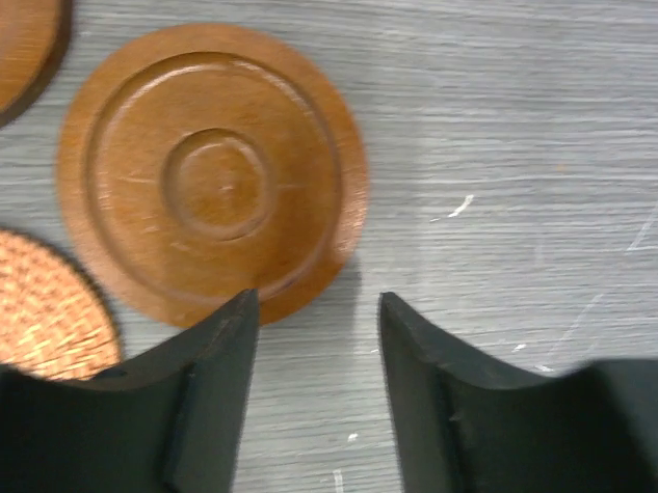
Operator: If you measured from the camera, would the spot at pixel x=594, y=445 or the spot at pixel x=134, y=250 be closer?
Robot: spot at pixel x=594, y=445
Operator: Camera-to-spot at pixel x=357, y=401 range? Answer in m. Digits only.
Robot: 0.178
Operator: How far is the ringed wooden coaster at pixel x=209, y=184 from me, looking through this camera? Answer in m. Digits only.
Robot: 0.152
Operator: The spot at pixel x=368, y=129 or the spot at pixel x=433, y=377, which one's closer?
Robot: spot at pixel x=433, y=377
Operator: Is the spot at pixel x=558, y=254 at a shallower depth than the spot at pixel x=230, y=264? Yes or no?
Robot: no
